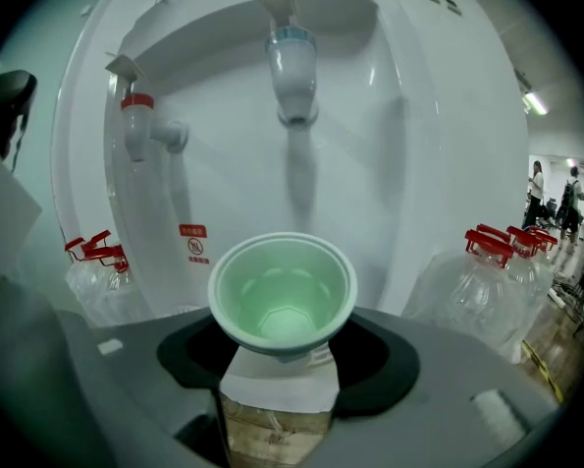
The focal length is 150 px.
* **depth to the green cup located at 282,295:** 95 millimeters.
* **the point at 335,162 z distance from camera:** 105 millimeters.
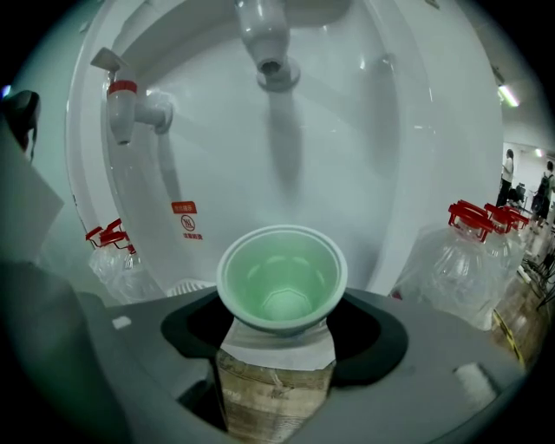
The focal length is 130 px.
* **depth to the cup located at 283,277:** 94 millimeters.
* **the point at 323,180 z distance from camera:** 97 millimeters.
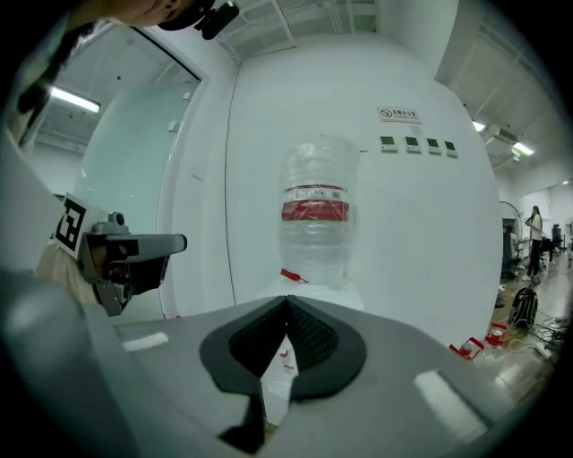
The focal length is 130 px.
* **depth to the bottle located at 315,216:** 366 millimeters.
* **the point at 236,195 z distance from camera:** 770 millimeters.
